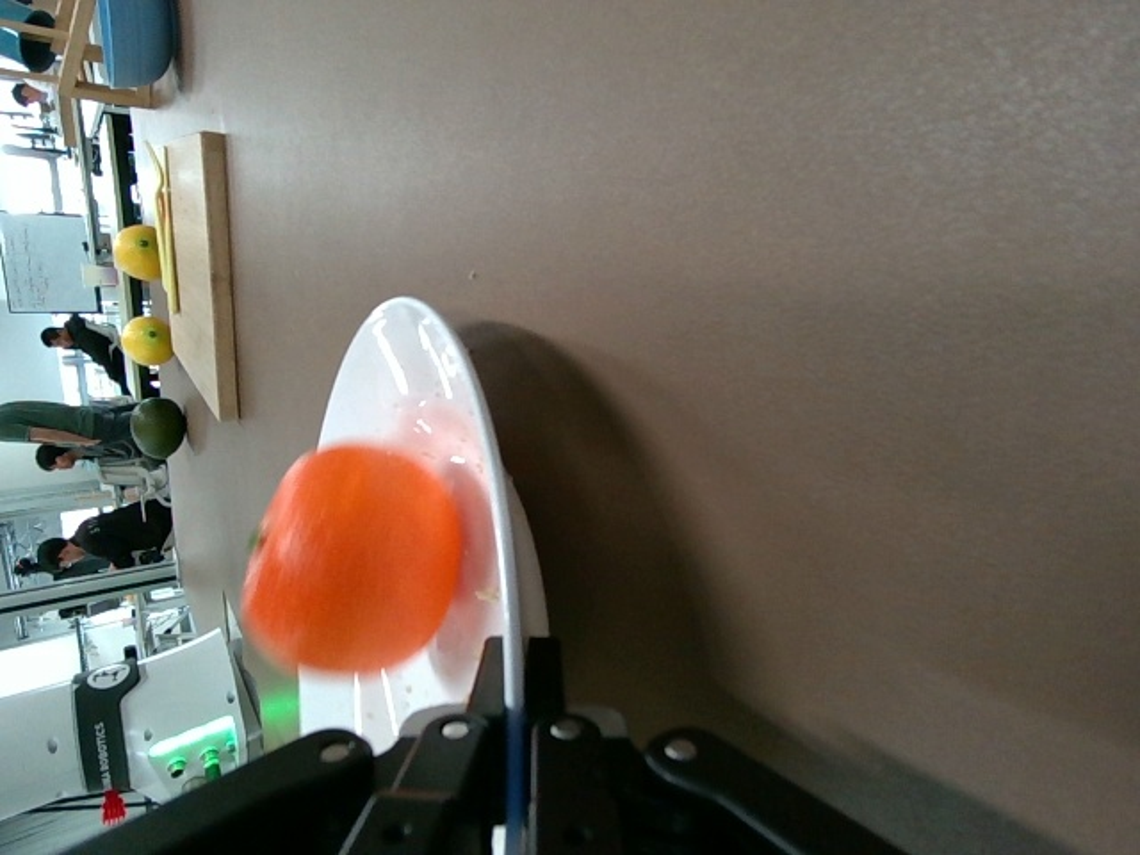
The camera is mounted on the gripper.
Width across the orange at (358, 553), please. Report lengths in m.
0.057
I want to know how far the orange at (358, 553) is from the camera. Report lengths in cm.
18.4
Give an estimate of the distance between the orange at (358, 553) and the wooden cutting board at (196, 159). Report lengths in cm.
52.6
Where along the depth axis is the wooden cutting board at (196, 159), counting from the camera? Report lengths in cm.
56.6
